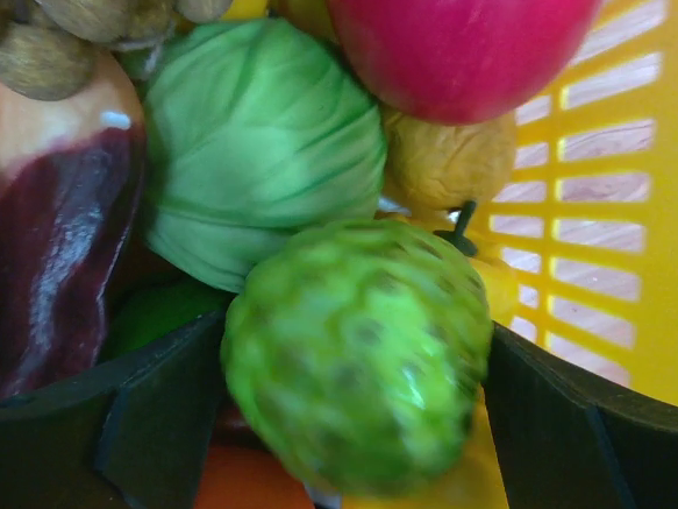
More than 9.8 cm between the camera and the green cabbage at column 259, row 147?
Yes
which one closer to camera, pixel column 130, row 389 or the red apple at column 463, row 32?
pixel column 130, row 389
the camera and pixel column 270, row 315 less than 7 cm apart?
No
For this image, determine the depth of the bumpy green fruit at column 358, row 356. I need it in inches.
3.8
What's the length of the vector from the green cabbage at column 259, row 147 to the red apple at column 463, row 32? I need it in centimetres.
6.2
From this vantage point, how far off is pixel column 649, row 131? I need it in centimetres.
12.5
